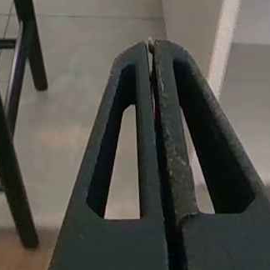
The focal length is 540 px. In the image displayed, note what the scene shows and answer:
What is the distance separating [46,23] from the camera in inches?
50.01

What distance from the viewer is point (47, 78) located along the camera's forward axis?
108.1 cm

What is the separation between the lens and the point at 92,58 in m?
1.184

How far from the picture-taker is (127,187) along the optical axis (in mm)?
933

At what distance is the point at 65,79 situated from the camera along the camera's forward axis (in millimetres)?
1130

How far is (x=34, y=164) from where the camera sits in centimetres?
96.8

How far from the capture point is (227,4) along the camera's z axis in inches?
23.21

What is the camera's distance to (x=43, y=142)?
1.003 meters

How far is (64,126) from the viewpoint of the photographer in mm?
1037
